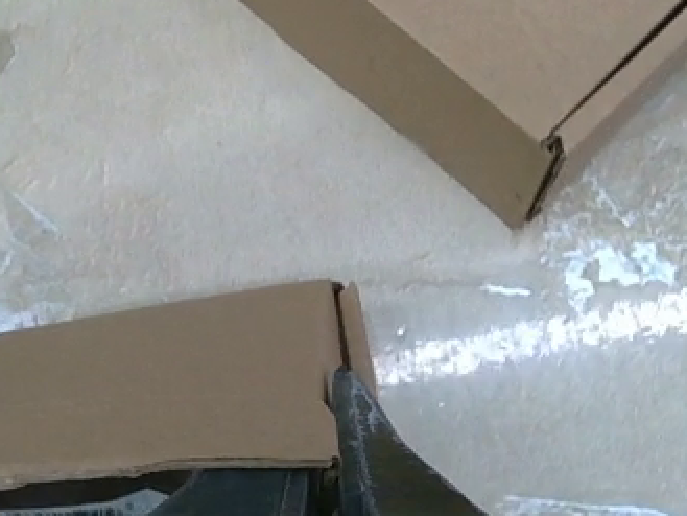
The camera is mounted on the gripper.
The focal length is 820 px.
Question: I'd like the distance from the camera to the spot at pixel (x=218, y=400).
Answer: 4.7 inches

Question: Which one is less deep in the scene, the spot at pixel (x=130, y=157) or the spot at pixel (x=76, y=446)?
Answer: the spot at pixel (x=76, y=446)

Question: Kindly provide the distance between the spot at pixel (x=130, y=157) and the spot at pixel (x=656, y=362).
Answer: 6.1 inches

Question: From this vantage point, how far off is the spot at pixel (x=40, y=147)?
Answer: 9.5 inches

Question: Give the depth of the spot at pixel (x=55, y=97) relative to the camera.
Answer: 9.7 inches

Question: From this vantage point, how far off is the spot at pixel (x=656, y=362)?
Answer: 8.4 inches

